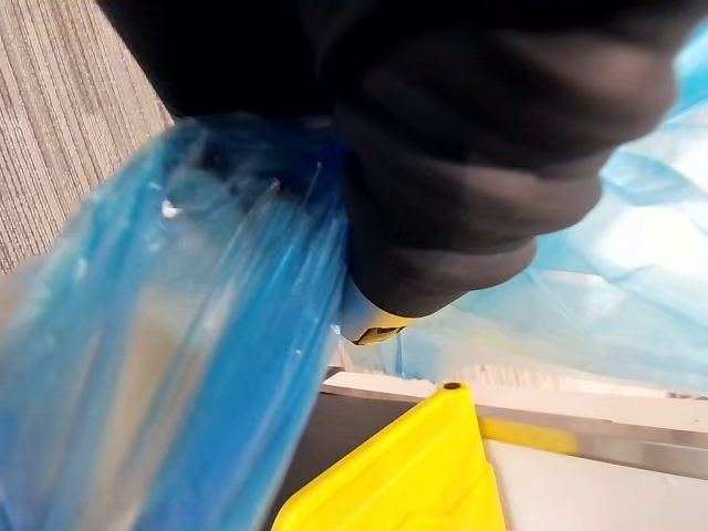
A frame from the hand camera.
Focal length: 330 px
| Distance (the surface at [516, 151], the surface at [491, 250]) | 2.6cm |
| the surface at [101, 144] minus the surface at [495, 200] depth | 44.1cm |
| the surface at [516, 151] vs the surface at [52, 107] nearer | The surface at [516, 151] |
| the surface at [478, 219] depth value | 7.0cm |
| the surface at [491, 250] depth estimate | 8.1cm |
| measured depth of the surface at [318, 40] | 6.2cm |
